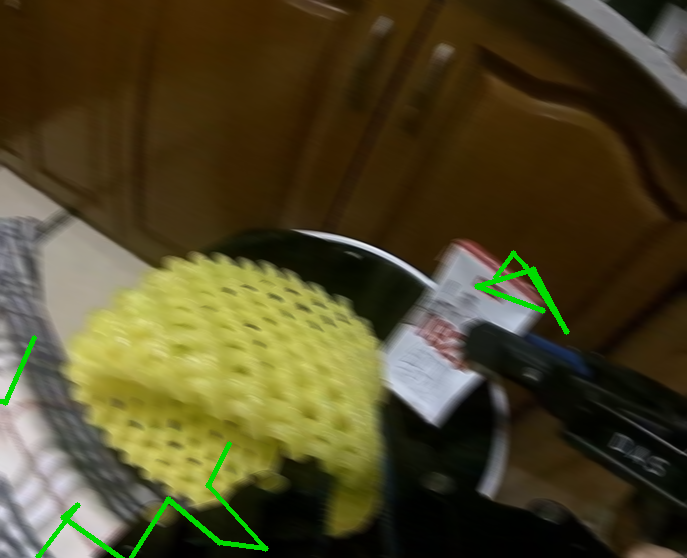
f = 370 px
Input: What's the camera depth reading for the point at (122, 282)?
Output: ~29.2 inches
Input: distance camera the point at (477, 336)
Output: ~5.9 inches
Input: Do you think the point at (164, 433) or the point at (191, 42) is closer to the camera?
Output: The point at (164, 433)
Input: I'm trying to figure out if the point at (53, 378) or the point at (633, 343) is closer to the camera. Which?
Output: The point at (53, 378)
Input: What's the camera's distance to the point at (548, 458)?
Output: ~23.3 inches
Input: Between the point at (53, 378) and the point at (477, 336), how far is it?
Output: ~8.9 inches
